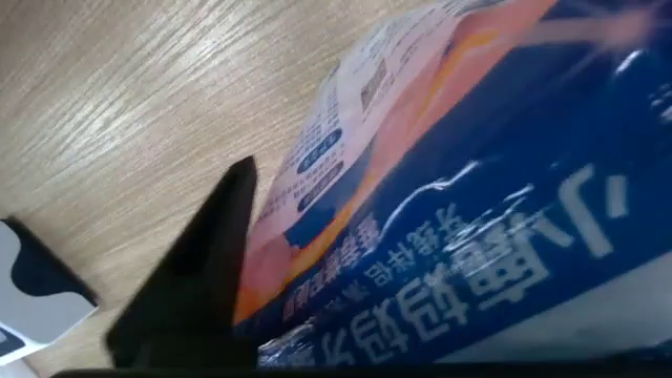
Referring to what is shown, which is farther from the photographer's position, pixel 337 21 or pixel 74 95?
pixel 74 95

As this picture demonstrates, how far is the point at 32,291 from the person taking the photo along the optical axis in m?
0.276

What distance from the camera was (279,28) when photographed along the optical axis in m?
0.172

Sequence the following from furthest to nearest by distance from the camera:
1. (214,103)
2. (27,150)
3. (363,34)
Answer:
(27,150) > (214,103) > (363,34)

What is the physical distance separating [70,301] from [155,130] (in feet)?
0.634

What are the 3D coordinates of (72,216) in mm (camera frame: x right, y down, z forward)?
(-211, 23, 273)

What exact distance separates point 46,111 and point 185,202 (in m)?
0.111

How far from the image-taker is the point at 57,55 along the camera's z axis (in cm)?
20.9

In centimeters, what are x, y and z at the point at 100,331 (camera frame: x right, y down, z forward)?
(-23.8, 14.5, 34.3)

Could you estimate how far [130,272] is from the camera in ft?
0.947

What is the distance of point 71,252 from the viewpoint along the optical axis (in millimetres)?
293

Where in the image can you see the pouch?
[474,210]

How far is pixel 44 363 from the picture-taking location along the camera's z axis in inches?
15.94

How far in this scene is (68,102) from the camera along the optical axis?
22.3cm

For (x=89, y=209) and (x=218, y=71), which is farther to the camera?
(x=89, y=209)

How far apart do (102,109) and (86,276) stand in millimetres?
172

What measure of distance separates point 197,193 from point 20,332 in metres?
0.185

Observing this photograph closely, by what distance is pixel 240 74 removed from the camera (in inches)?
7.37
